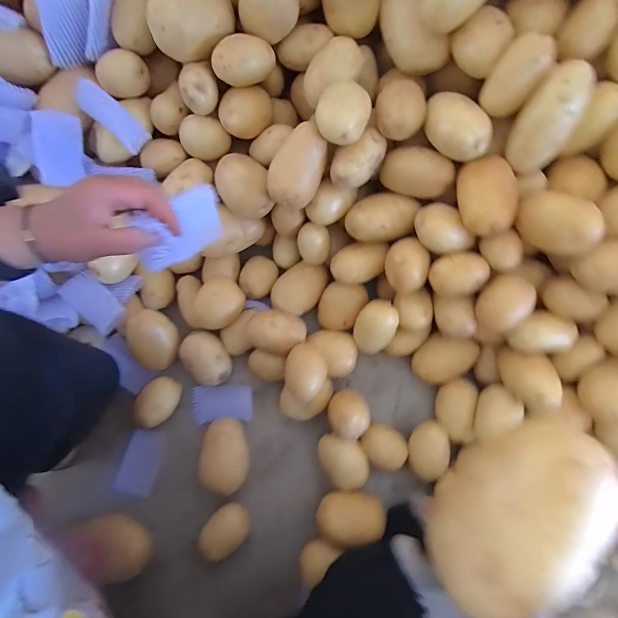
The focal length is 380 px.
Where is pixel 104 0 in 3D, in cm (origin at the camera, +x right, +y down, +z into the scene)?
(-27.2, -40.9, 49.8)

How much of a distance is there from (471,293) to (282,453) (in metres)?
0.414

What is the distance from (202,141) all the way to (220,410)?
445 millimetres

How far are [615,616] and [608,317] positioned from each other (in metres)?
0.403

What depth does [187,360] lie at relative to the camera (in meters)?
0.615

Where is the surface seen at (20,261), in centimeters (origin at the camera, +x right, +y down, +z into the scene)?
(-25.6, -4.3, 33.3)

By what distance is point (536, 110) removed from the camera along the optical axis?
0.458m

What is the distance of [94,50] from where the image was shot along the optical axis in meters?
0.557

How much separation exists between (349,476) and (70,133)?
672 millimetres

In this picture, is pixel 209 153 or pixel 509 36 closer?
pixel 509 36

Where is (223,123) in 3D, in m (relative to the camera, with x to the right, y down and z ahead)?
(-0.126, -0.274, 0.555)

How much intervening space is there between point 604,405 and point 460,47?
0.527 meters

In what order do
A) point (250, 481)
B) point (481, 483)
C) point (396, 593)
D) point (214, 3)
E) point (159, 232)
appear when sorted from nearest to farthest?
point (481, 483) < point (159, 232) < point (396, 593) < point (214, 3) < point (250, 481)

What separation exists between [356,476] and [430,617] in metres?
0.308

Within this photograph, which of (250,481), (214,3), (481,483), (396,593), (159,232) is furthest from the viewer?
(250,481)

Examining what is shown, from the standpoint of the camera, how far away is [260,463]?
25.76 inches

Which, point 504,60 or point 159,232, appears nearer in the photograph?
point 159,232

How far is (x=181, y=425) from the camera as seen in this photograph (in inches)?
26.63

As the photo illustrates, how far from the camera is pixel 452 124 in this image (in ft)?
1.603

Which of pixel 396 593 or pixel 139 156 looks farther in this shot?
pixel 139 156

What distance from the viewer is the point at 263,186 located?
54.6 cm

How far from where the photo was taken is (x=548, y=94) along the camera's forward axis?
1.463 ft

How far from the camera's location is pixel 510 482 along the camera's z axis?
22.1 centimetres
